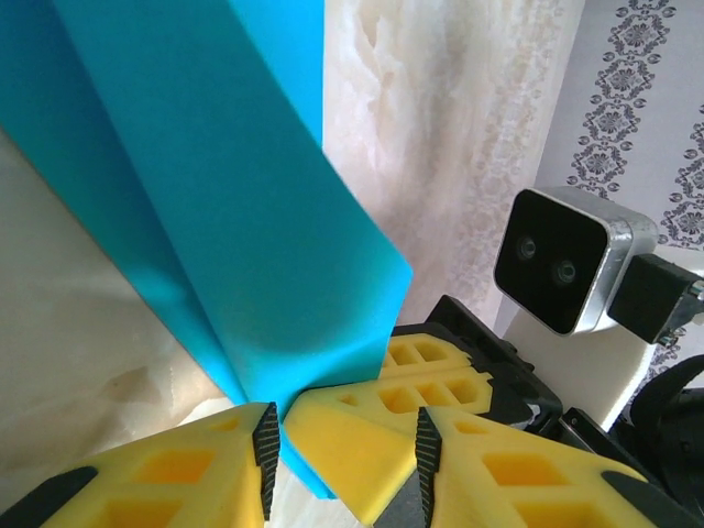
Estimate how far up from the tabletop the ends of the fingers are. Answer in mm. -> around 38 millimeters
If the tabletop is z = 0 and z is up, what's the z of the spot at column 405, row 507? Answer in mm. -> around 48 millimeters
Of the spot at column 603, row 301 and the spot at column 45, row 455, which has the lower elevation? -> the spot at column 45, row 455
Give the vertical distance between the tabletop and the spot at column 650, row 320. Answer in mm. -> around 95 millimeters
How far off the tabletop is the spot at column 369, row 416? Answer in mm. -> around 34 millimeters
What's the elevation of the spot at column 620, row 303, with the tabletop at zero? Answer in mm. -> around 87 millimeters
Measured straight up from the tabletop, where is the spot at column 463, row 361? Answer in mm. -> around 47 millimeters
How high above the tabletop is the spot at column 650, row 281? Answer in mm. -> around 92 millimeters
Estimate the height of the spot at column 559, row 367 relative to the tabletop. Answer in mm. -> around 77 millimeters
